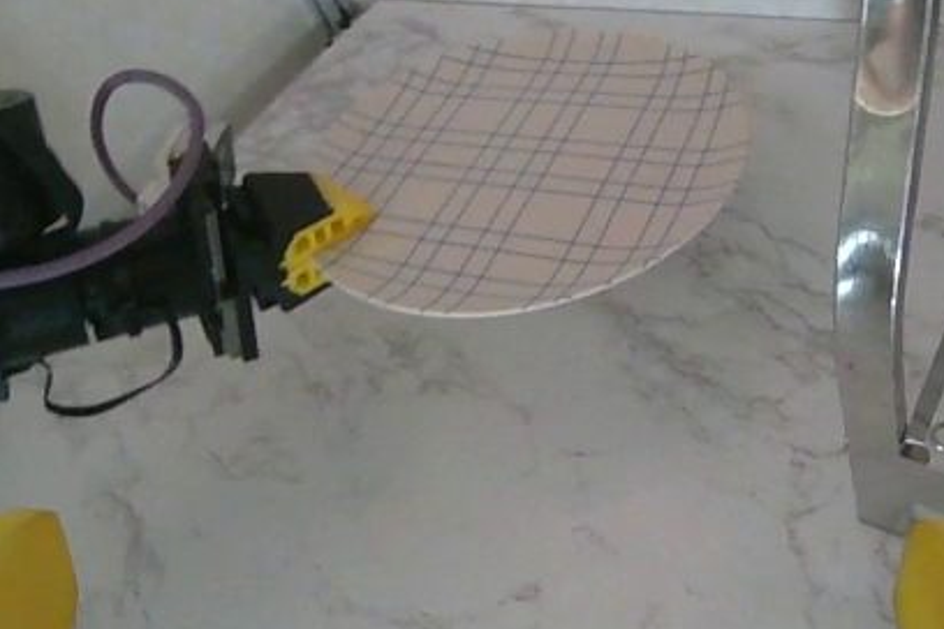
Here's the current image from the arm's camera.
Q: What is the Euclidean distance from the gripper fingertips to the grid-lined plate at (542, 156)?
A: 43.0 cm.
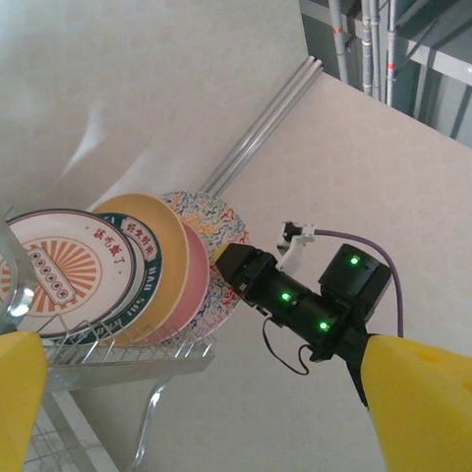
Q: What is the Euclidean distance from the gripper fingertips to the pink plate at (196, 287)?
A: 43.0 cm.
